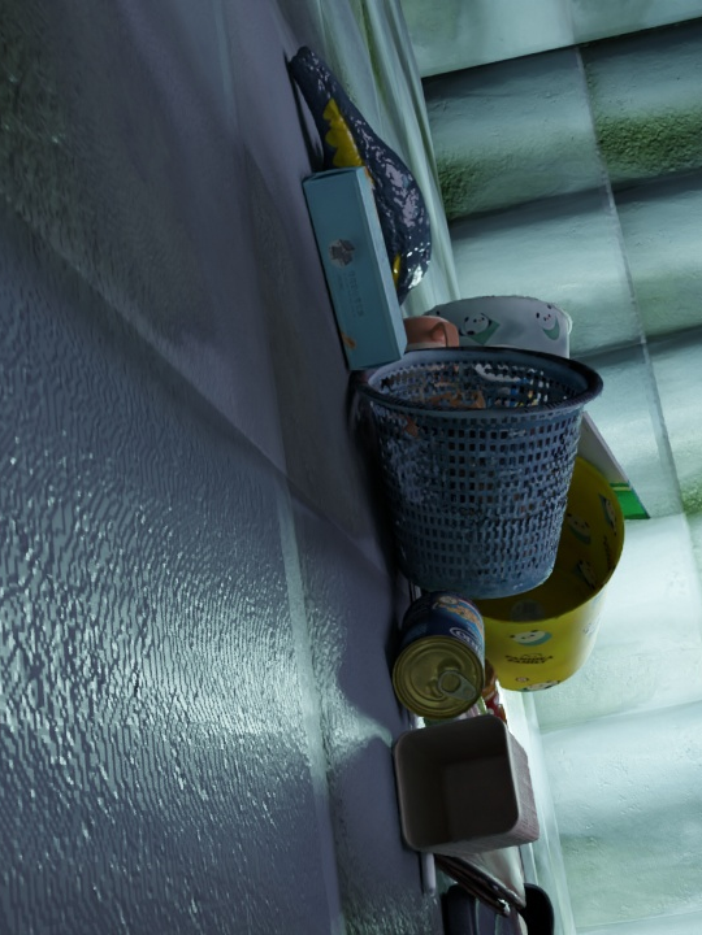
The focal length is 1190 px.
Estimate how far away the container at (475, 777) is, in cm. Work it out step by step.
Opposite edges: (397, 799), (531, 776)
Physical size ~ 10.6 cm
Size in pixels = sqrt((531 - 397)**2 + (799 - 776)**2) = 136 px
Depth = focal length * physical size / size in pixels = 1190 * 10.6 / 136 = 92.8 cm
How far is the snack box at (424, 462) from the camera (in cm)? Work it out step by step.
Opposite edges: (478, 390), (407, 495)
Physical size ~ 13.2 cm
Size in pixels = sqrt((478 - 407)**2 + (495 - 390)**2) = 127 px
Depth = focal length * physical size / size in pixels = 1190 * 13.2 / 127 = 123.7 cm
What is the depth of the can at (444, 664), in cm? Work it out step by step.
Opposite edges: (438, 593), (438, 720)
Physical size ~ 11.0 cm
Size in pixels = 720 - 593 = 127 px
Depth = focal length * physical size / size in pixels = 1190 * 11.0 / 127 = 103.1 cm
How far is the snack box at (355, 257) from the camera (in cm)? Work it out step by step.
Opposite edges: (332, 169), (381, 367)
Physical size ~ 18.2 cm
Size in pixels = sqrt((381 - 332)**2 + (367 - 169)**2) = 204 px
Depth = focal length * physical size / size in pixels = 1190 * 18.2 / 204 = 106.2 cm
